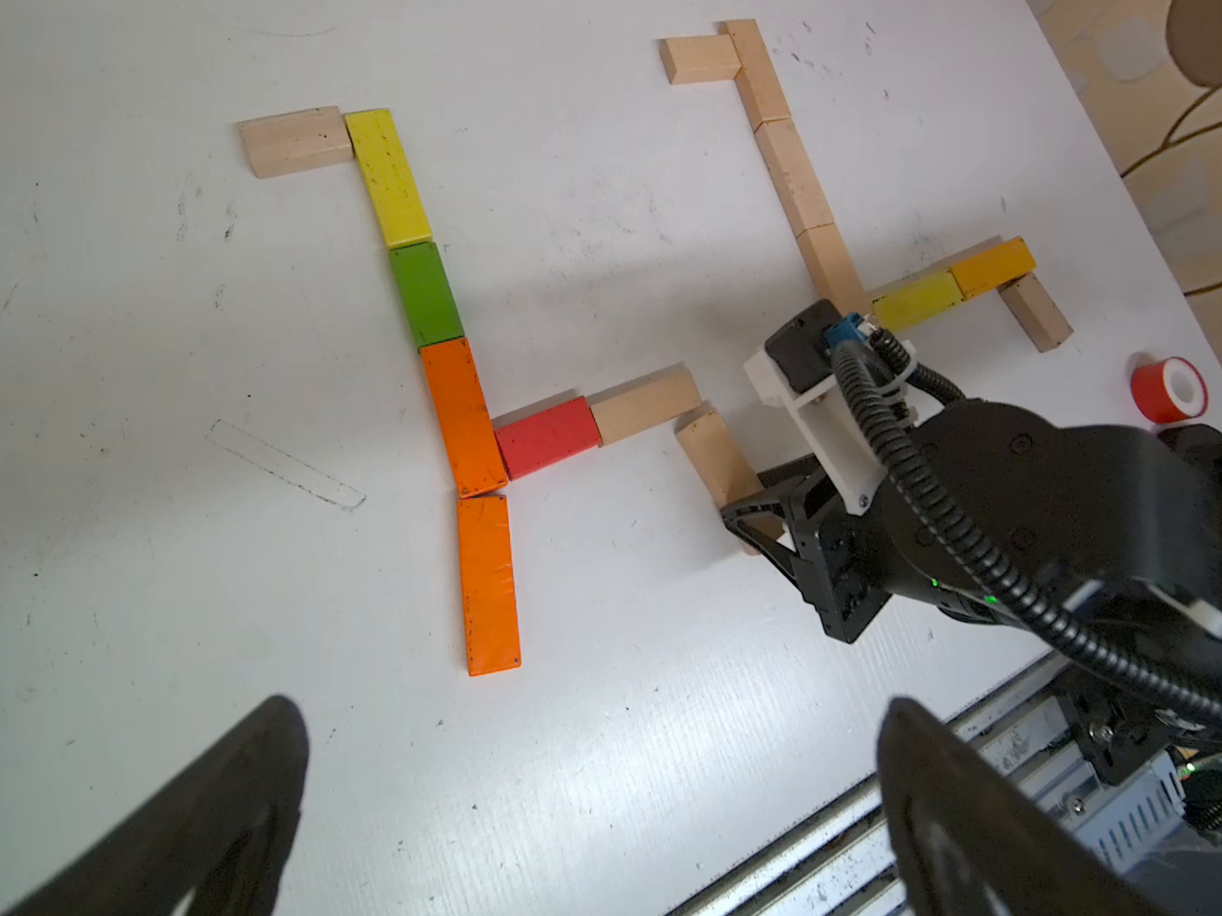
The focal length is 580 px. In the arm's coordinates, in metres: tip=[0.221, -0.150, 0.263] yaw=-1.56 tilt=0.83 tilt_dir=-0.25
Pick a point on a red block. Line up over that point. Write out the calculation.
Red block: pixel (546, 436)
Where the gripper would land: (473, 645)
Gap right in the image ~ 0.036 m
Gap up in the image ~ 0.110 m
Image right, in the arm's axes = (cos(yaw), sin(yaw)) = (cos(-1.56), sin(-1.56)) = (0.011, -1.000)
Image up, in the arm's axes = (-sin(yaw), cos(yaw)) = (1.000, 0.011)
Move = gap right * image right + gap up * image up = 0.036 * (0.011, -1.000) + 0.110 * (1.000, 0.011) = (0.110, -0.035) m
Target = tip + move = (0.221, -0.150) + (0.110, -0.035) = (0.331, -0.185) m
Distance to move = sqrt(0.110**2 + (-0.035)**2) = 0.115 m
Lined up to begin with (within 0.02 m)? 0.115 >= 0.02, so no
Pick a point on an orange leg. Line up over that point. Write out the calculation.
Orange leg: pixel (490, 586)
Where the gripper would land: (473, 645)
Gap right in the image ~ 0.007 m
Gap up in the image ~ 0.028 m
Image right, in the arm's axes = (cos(yaw), sin(yaw)) = (cos(-1.56), sin(-1.56)) = (0.011, -1.000)
Image up, in the arm's axes = (-sin(yaw), cos(yaw)) = (1.000, 0.011)
Move = gap right * image right + gap up * image up = 0.007 * (0.011, -1.000) + 0.028 * (1.000, 0.011) = (0.028, -0.007) m
Target = tip + move = (0.221, -0.150) + (0.028, -0.007) = (0.249, -0.157) m
Distance to move = sqrt(0.028**2 + (-0.007)**2) = 0.029 m
Lined up to begin with (within 0.02 m)? 0.029 >= 0.02, so no
